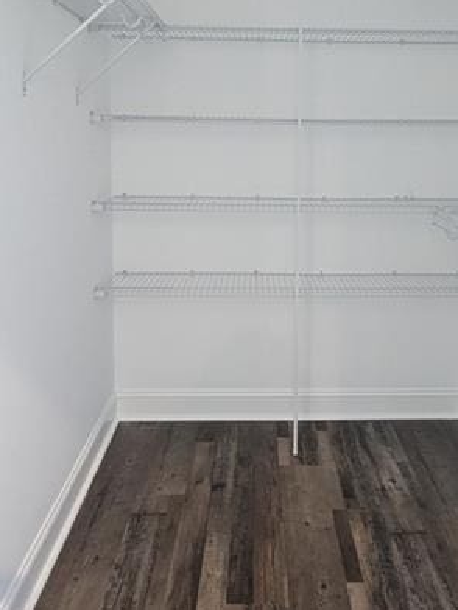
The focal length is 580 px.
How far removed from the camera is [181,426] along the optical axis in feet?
9.63

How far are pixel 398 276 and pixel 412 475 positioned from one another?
84 centimetres

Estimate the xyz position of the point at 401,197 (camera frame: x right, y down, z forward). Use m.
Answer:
(0.80, -0.50, 2.62)

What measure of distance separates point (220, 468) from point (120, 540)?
515 millimetres

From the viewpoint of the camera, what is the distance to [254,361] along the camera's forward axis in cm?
289

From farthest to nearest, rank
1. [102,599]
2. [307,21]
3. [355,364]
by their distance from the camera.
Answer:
[355,364] → [307,21] → [102,599]

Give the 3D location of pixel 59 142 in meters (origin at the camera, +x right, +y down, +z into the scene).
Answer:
(-0.58, -0.57, 2.00)

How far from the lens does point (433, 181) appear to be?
8.56ft

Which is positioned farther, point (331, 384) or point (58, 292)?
point (331, 384)

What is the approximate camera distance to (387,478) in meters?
2.50

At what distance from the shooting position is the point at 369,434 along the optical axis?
9.25 feet

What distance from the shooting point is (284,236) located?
2.70 meters

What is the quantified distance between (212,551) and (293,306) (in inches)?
42.5

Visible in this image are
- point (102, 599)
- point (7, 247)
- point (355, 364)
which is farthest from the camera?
point (355, 364)

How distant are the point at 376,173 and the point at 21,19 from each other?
1642 mm

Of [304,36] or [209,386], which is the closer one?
[304,36]

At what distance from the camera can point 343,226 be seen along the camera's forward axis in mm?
2678

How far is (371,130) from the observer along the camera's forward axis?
8.36 ft

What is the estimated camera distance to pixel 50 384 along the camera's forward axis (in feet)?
6.79

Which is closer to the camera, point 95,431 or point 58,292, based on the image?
point 58,292

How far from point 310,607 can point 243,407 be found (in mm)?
1130

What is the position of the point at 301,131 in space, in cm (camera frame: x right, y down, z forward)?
(33, -79, 255)

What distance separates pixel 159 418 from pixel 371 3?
2.18 meters
